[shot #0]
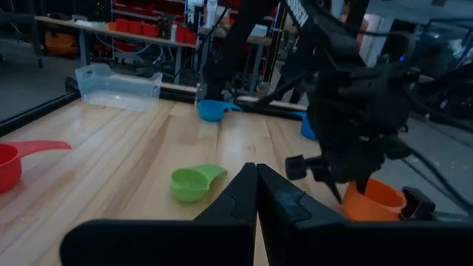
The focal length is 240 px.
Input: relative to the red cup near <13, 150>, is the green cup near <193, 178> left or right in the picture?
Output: right
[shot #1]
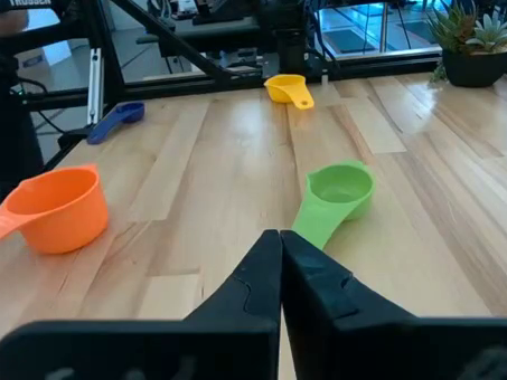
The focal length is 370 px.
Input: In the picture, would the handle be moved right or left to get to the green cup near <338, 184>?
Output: right
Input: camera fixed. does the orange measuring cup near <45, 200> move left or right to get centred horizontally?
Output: right
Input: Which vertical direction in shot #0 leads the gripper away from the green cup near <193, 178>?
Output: up
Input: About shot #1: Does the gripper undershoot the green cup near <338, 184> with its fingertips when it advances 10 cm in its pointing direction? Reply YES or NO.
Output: YES
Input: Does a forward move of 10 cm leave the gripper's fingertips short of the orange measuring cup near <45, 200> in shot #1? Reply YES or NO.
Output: YES
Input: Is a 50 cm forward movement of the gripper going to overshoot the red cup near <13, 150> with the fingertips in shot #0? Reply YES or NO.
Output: YES
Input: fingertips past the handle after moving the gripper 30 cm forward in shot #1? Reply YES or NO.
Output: YES
